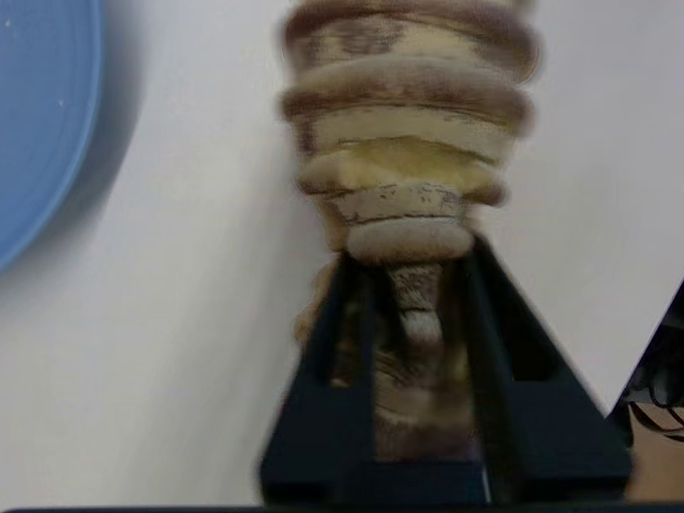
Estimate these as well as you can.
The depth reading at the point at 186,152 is 17.5 cm.
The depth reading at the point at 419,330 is 9.7 cm.
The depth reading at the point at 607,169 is 20.5 cm.
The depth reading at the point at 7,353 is 18.1 cm.
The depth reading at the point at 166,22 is 16.5 cm.
